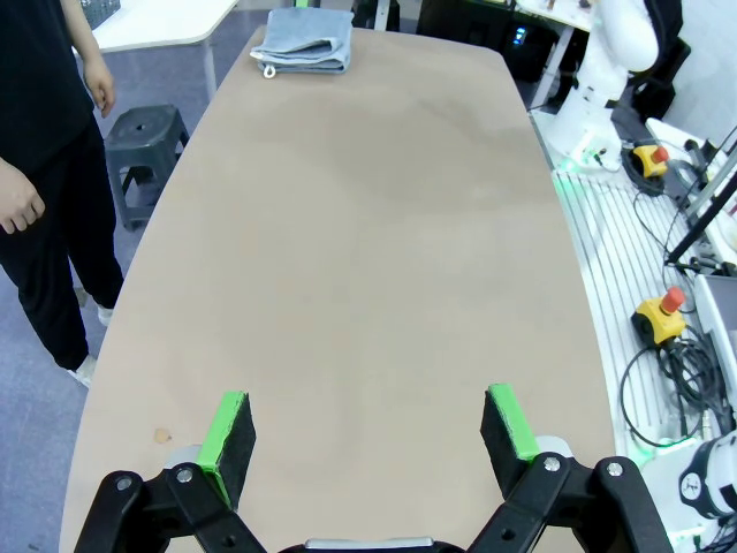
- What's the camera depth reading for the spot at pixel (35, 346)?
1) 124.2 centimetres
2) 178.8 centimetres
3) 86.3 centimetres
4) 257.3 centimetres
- 1
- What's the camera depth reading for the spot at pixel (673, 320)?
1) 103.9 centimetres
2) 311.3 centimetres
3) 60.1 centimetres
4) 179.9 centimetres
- 3
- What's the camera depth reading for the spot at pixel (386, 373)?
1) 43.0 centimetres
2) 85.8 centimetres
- 1
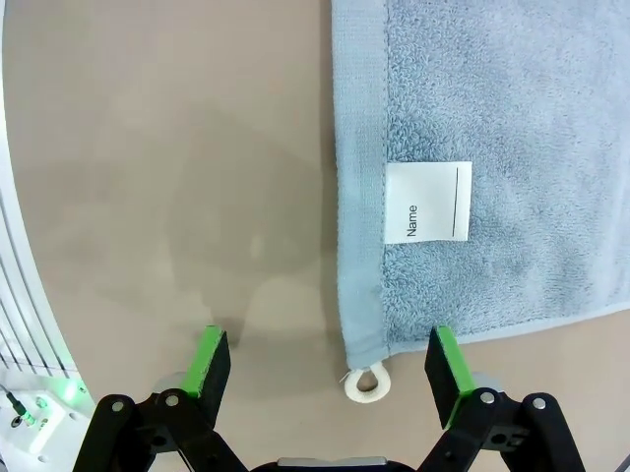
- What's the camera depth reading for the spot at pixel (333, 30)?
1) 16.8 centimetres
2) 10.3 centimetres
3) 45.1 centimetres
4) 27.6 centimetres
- 2
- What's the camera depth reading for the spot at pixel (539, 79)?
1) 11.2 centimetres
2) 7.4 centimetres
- 1
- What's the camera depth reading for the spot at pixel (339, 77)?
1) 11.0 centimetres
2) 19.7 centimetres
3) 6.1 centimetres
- 1
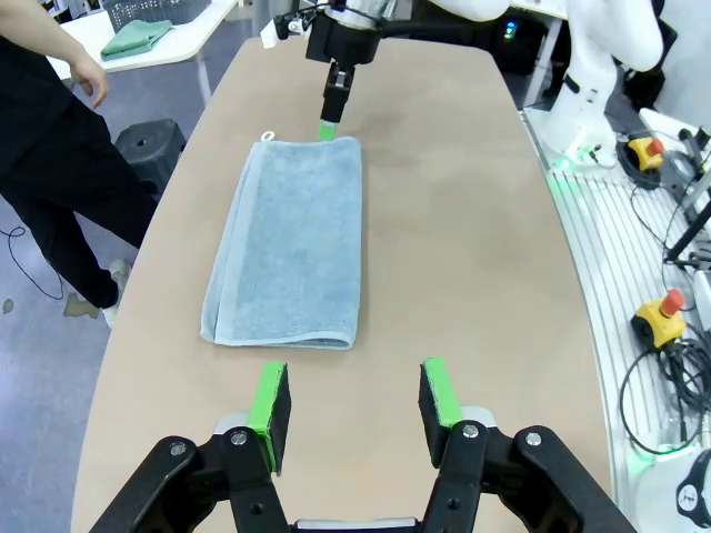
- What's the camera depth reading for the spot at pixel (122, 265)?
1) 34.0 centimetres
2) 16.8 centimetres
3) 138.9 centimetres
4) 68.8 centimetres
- 3
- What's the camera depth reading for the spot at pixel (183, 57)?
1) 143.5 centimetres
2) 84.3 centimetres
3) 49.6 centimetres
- 2
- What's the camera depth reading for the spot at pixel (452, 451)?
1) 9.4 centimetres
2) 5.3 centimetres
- 1
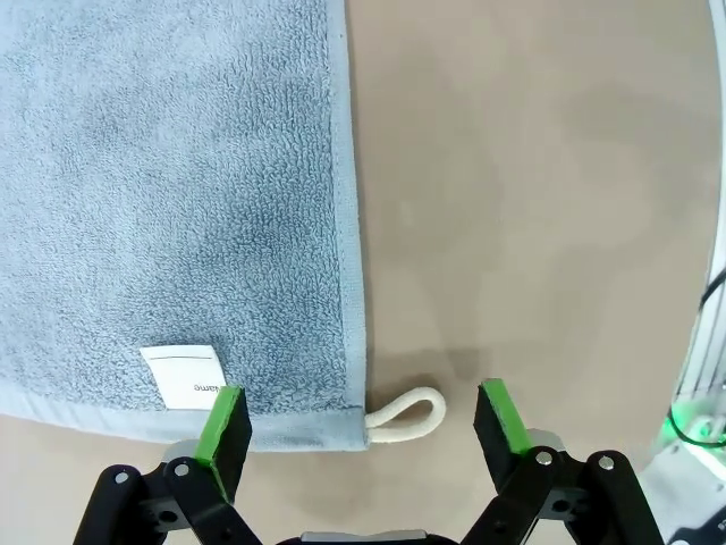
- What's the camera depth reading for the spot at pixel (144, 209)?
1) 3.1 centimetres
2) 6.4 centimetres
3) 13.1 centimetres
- 3
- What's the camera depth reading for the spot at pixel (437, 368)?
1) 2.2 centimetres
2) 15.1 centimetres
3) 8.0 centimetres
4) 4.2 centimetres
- 2
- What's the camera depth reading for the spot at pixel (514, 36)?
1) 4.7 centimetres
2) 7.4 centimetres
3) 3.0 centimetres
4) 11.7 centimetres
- 4
